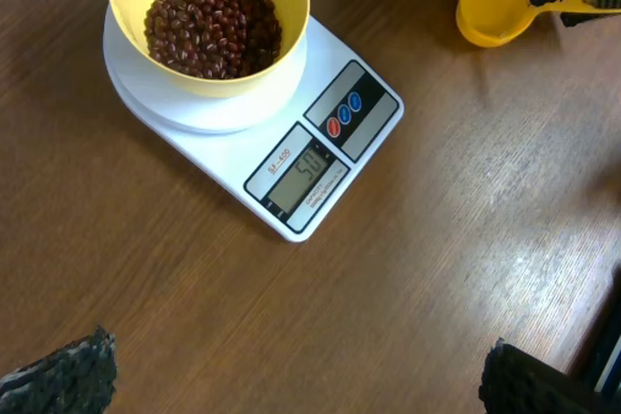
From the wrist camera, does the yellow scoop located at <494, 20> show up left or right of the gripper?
right
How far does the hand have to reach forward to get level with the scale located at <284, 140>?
about 0.224 meters
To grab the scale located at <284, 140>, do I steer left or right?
left
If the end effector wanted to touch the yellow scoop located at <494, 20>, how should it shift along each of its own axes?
0.166 meters to the right / 0.078 meters up / 0.320 meters forward
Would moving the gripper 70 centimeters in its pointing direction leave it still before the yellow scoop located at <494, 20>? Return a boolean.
false
